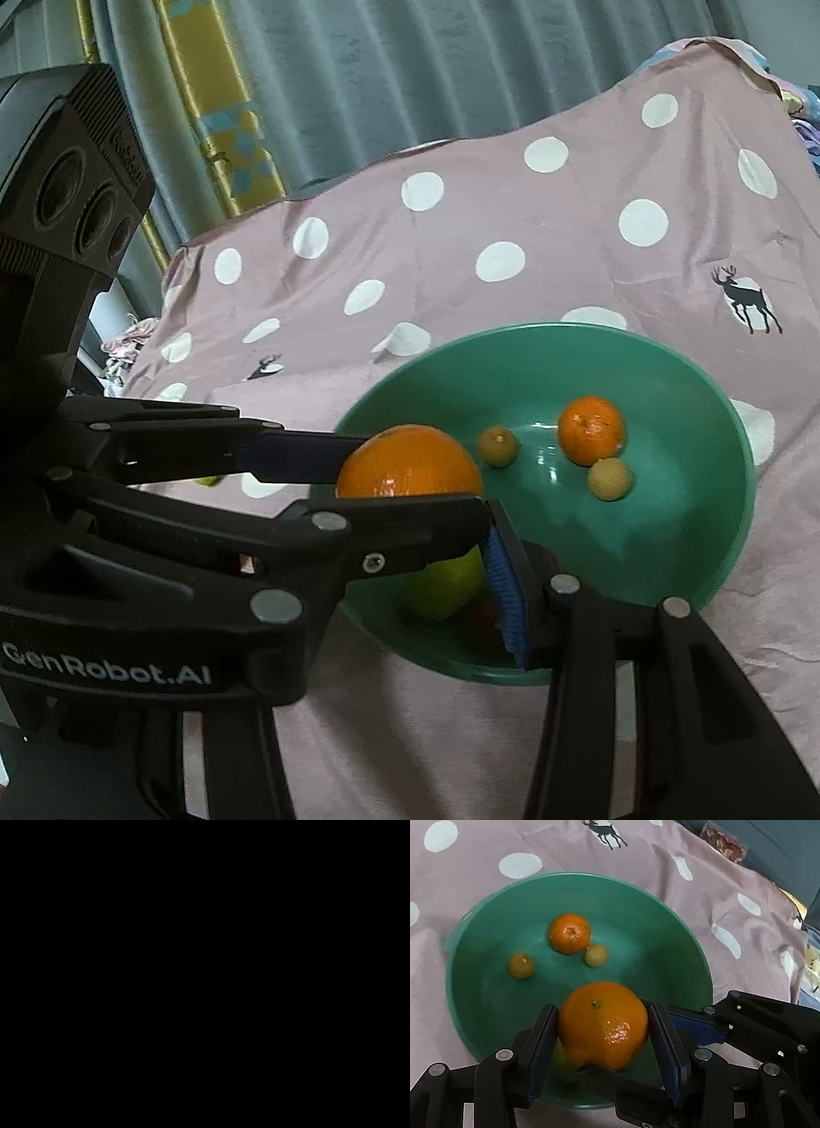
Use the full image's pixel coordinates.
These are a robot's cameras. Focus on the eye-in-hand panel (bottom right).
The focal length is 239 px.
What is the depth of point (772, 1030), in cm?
10.3
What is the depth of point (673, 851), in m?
0.52
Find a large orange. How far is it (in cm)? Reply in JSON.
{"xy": [603, 1025], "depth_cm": 9.6}
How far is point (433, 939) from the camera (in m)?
0.20
